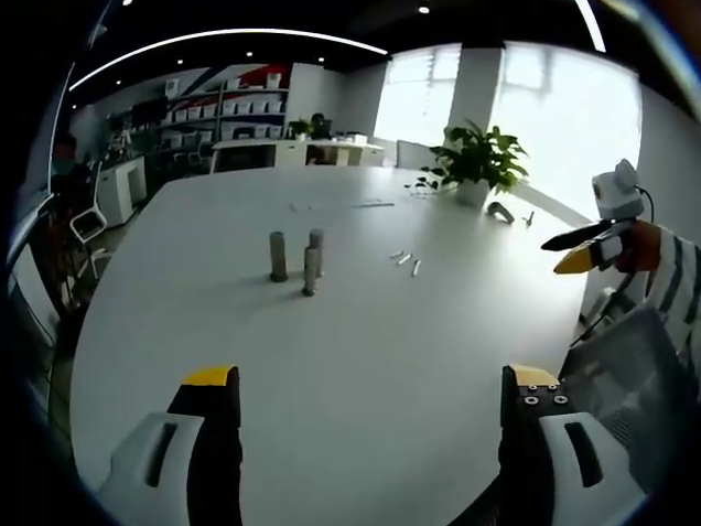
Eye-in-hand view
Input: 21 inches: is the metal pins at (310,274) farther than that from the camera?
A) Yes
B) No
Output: B)
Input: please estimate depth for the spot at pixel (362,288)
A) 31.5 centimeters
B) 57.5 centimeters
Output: A)
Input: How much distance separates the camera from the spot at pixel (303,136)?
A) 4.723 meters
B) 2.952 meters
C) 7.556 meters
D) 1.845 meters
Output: B)
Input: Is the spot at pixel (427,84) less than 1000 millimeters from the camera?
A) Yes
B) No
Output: B)
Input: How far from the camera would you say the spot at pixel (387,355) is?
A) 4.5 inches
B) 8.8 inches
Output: B)
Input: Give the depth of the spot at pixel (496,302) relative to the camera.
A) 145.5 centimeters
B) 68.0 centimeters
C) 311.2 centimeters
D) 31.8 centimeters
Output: D)
